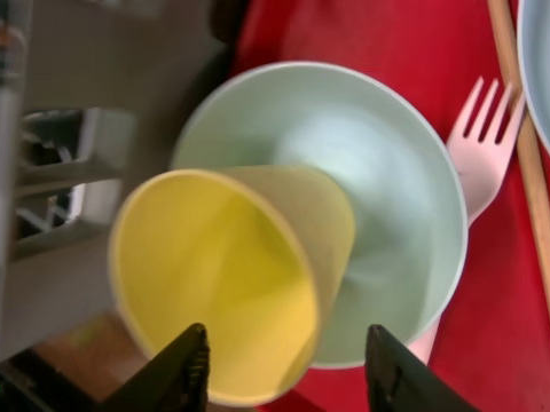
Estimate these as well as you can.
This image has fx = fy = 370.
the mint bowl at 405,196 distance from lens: 16.2 cm
